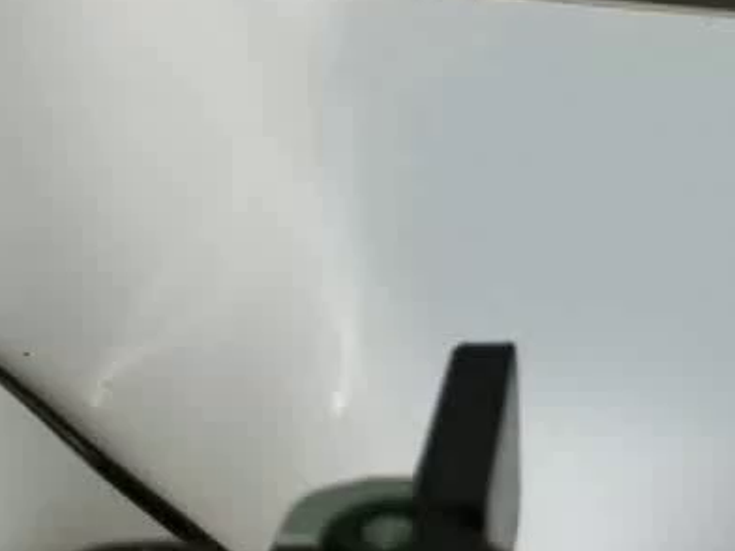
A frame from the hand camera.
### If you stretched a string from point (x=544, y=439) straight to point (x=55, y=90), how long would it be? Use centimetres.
Roughly 21.1 centimeters in a straight line.

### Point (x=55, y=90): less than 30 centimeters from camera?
No.

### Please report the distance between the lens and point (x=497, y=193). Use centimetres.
Somewhere near 49.0 centimeters.

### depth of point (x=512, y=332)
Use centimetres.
50.3 centimeters from the camera.

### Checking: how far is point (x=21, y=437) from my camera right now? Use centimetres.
That's 52.8 centimeters.

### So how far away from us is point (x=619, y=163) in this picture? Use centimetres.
The depth is 48.4 centimeters.

